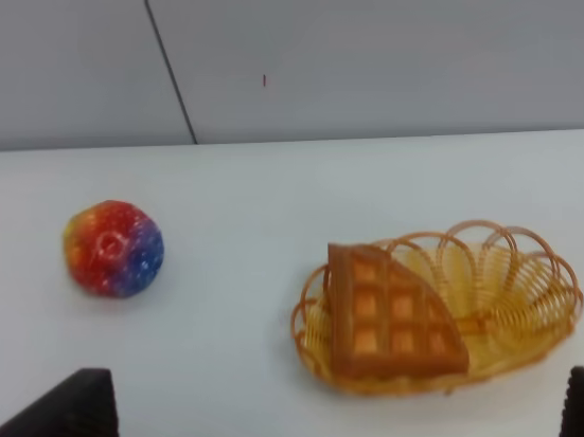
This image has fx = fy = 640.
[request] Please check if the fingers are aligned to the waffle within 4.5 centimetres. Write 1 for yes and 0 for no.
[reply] 0
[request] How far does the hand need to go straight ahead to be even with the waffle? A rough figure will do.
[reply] About 23 centimetres, forward only.
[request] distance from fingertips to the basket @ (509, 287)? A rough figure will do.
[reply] It measures 34 centimetres.
